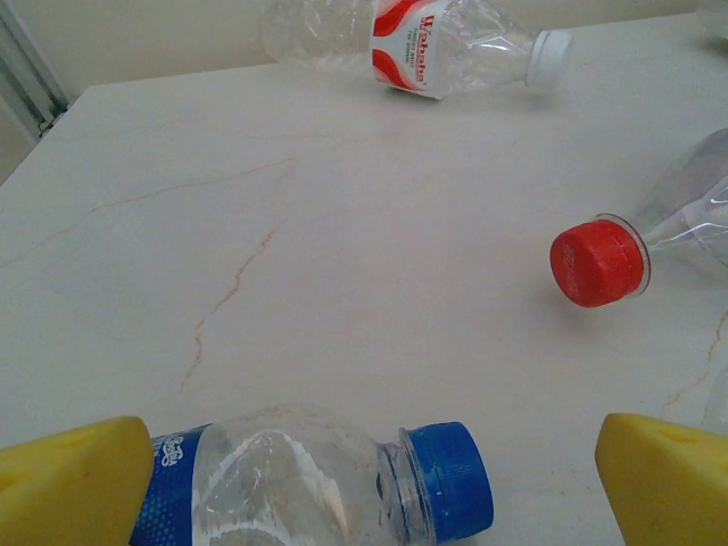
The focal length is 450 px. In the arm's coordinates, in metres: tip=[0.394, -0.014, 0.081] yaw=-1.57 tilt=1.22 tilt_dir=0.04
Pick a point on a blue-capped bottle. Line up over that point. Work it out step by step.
Blue-capped bottle: at (307, 478)
Spot straight below the gripper: (382, 483)
Offset right in the image ~ -0.017 m
Offset up in the image ~ -0.002 m
Image right, in the arm's axes = (cos(yaw), sin(yaw)) = (cos(-1.57), sin(-1.57)) = (0.001, -1.000)
Image up, in the arm's axes = (-sin(yaw), cos(yaw)) = (1.000, 0.001)
Move = offset right * image right + offset up * image up = -0.017 * (0.001, -1.000) + (-0.002) * (1.000, 0.001) = (-0.002, 0.017) m
Goal = tip + move = (0.394, -0.014) + (-0.002, 0.017) = (0.392, 0.003) m
Length of the move = sqrt((-0.002)**2 + 0.017**2) = 0.017 m
Lined up before the move (within 0.02 m)? 0.017 < 0.02, so yes
